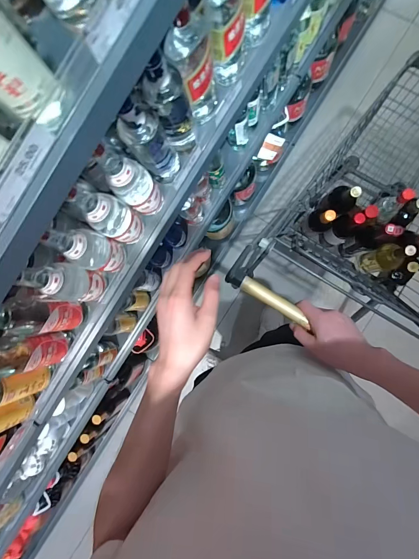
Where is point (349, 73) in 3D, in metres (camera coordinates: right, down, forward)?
(0.633, -0.929, 1.356)

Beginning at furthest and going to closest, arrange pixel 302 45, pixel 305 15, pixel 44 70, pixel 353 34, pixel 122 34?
pixel 353 34 > pixel 302 45 > pixel 305 15 > pixel 122 34 > pixel 44 70

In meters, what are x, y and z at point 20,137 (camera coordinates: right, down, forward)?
(-0.177, -0.132, 0.279)

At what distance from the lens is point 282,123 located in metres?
1.065

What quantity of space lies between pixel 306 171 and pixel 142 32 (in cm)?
125.8

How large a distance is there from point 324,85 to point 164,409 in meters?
1.488

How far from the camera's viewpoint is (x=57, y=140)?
1.034 ft

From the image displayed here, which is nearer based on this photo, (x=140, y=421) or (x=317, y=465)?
(x=317, y=465)

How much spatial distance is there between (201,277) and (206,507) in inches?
40.25

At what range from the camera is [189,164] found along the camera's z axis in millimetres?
634

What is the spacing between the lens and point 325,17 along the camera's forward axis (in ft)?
3.009

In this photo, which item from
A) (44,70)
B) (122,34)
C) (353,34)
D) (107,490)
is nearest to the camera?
(44,70)

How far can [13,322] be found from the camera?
1.654 feet

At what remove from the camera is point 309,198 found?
3.430 ft

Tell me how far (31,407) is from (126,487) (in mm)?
379

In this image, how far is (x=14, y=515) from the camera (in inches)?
37.38

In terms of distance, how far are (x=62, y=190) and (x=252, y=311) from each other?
3.796 ft

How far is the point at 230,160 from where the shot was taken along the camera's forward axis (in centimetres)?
96.5

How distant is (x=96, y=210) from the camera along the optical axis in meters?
0.500

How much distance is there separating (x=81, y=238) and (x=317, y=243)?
31.81 inches

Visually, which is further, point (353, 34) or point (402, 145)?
point (353, 34)

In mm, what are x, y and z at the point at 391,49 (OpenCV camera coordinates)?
(824, -1042, 1367)

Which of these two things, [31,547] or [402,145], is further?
[31,547]
